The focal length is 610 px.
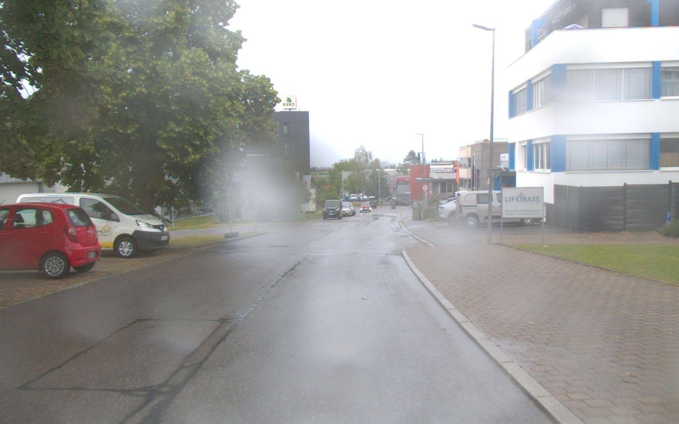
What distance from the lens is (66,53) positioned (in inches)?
392

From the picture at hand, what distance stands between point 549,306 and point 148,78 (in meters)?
12.9

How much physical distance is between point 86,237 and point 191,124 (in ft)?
16.6

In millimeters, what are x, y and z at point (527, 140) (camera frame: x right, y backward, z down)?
(10902, -35243, -3943)

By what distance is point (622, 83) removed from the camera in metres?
28.9

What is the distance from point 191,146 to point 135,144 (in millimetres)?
2094

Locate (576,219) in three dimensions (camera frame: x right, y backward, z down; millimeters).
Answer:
(10255, -26285, 316)

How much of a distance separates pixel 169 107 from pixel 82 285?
23.5ft

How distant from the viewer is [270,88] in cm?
2124

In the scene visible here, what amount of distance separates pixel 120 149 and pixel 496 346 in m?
13.6

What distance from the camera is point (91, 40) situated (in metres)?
10.8

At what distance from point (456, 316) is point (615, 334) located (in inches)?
88.9

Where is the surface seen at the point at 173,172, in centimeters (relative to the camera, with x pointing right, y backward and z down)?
(-605, -2225, -138)

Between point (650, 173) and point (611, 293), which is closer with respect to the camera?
point (611, 293)

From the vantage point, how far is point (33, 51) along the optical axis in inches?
377

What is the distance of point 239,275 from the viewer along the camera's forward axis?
13.1 meters

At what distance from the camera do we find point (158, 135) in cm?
1911

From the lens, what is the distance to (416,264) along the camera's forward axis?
15.6 metres

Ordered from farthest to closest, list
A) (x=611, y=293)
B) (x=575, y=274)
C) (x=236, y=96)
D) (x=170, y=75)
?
(x=236, y=96) → (x=170, y=75) → (x=575, y=274) → (x=611, y=293)

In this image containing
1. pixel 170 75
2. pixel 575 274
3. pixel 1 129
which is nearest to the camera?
pixel 1 129

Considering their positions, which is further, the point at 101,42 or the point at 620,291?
the point at 101,42

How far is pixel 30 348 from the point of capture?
6.48m

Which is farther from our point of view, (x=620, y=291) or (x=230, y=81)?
(x=230, y=81)
